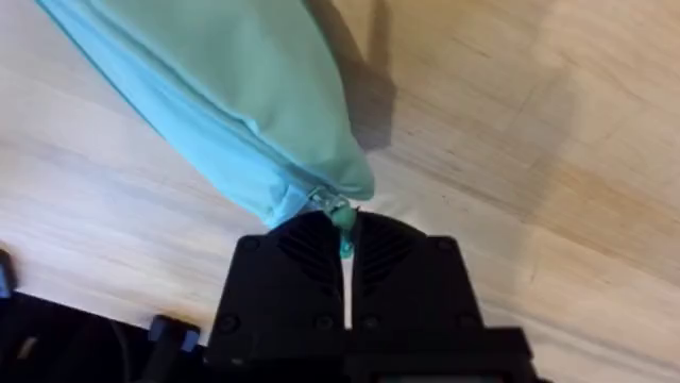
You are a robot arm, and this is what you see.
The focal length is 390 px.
depth from camera for the spot at <461, 237>
Give it in cm. Round it. Tell me briefly.
Answer:
About 26 centimeters.
Let me know how far beyond the spot at <173, 209> the spot at <162, 342> sits along the viewing direction. Give it in cm. Round it. Tell me briefly.
Answer:
The spot at <162, 342> is farther by 10 centimeters.
If you measured straight from the spot at <162, 342> to the spot at <173, 209> with a ruler, what would you get (cm)? Round it. Tell me briefly.
Answer:
Just about 17 centimeters.
I'm wondering how far the spot at <461, 237> is from the spot at <563, 63>. Give it in cm. Round it. Tell me briefly.
Answer:
The distance is about 13 centimeters.
What distance separates the spot at <563, 63> from the camera (cm)? Round it. Tell me briefly.
Answer:
It's roughly 18 centimeters from the lens.
